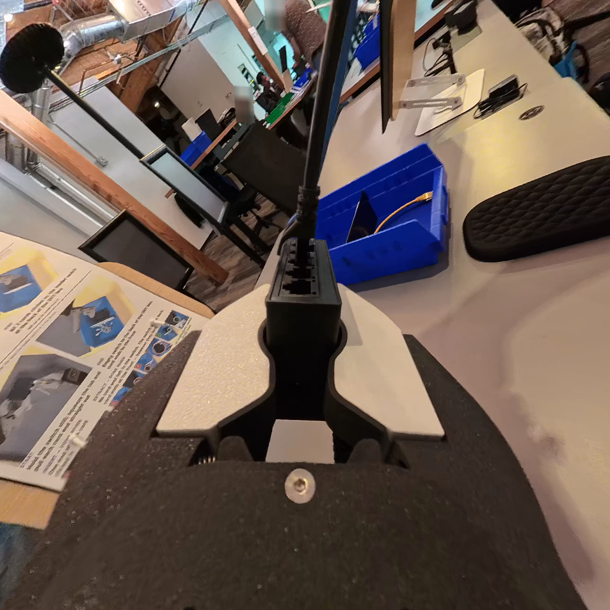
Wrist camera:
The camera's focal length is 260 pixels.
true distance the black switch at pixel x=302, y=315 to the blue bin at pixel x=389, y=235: 0.337 m.
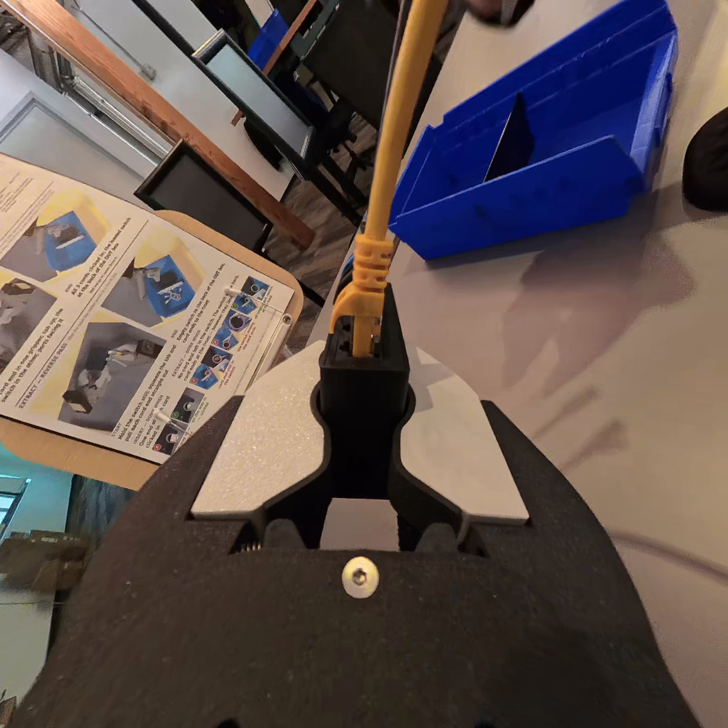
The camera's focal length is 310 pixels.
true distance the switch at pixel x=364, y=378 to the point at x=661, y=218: 0.383 m.
